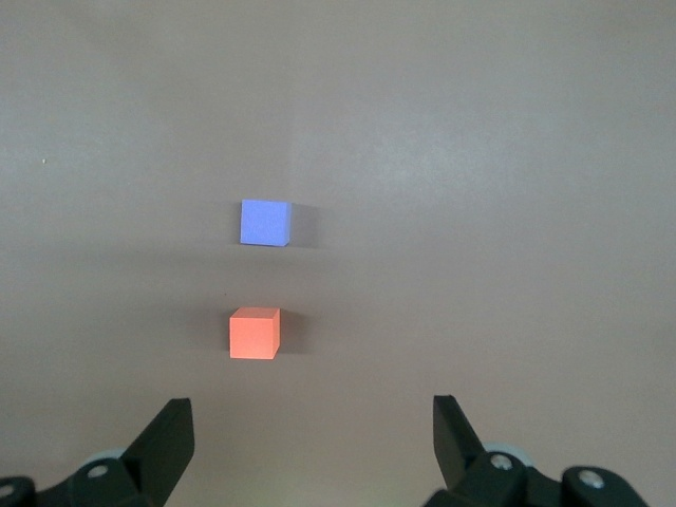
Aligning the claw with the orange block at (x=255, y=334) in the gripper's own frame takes 10.7 cm to the left and 10.0 cm down.
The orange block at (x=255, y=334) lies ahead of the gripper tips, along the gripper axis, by 40.8 cm.
